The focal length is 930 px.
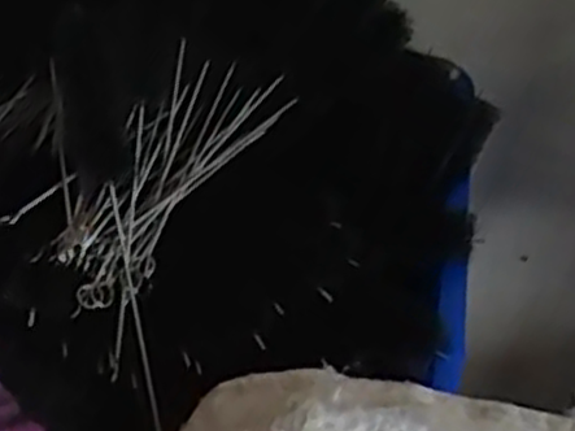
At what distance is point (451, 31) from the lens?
0.83 metres

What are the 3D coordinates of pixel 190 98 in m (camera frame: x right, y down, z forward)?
(-0.069, -0.083, 0.655)

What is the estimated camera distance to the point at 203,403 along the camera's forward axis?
19.77 inches

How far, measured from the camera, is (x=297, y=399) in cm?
45.4

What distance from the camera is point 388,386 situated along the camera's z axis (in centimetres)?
47.4

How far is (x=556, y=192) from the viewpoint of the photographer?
957 mm

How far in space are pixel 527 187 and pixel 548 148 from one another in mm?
59

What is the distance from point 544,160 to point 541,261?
0.433 ft

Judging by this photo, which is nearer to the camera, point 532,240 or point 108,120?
point 108,120

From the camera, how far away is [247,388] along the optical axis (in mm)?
494

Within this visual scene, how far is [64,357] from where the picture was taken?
1.834 ft

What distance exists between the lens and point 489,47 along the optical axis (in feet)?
2.76

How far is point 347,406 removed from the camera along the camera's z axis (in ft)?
1.50

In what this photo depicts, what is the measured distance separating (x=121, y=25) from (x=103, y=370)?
0.884ft

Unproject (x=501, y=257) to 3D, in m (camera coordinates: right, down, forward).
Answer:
(0.231, 0.045, 1.035)

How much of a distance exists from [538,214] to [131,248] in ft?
1.79

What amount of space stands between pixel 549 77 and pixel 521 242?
21.7 centimetres

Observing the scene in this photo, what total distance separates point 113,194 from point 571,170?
0.53 metres

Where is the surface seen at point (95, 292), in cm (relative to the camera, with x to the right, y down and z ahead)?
(-11.4, 4.6, 55.0)
